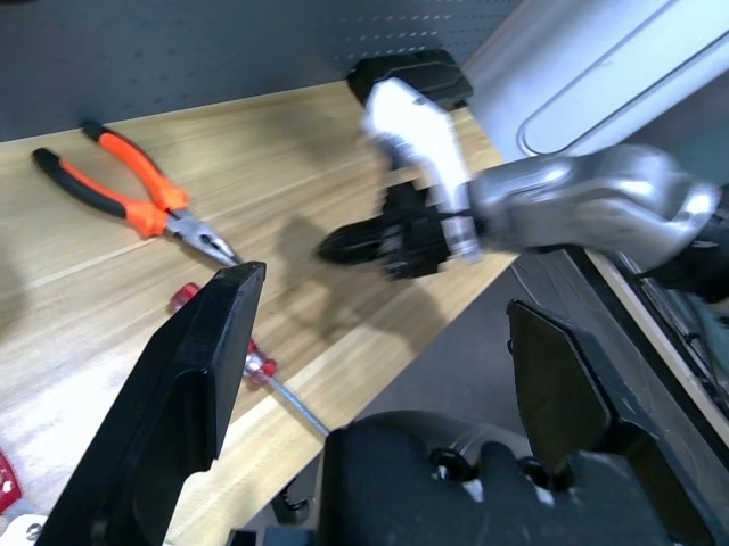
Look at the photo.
Q: Between point [275, 116] and point [705, 267], which is further from where the shot was taken?
A: point [275, 116]
B: point [705, 267]
A: A
Q: Figure out whether point [299, 286] or point [67, 394] is nearer the camera.
A: point [299, 286]
B: point [67, 394]
A: B
Q: Measure point [67, 394] to point [275, 116], straight line.
A: 18.1 centimetres
B: 11.0 centimetres
C: 29.7 centimetres
A: C
Q: For this image, determine the depth of point [578, 173].
A: 24.7 centimetres
B: 12.8 centimetres
A: A
Q: Depth estimate for point [40, 83], please.
A: 48.4 centimetres
B: 156.9 centimetres
C: 87.2 centimetres
D: 26.9 centimetres
A: D
Q: How far away from the viewer does point [324, 395] sit?
A: 71.2 centimetres
B: 7.4 centimetres
C: 33.4 centimetres
D: 15.7 centimetres
A: C
Q: Not the pixel distance, the real one: how far is point [705, 267] from point [324, 395]?
A: 25.3 centimetres
B: 8.5 centimetres
C: 14.6 centimetres
D: 43.6 centimetres
A: A
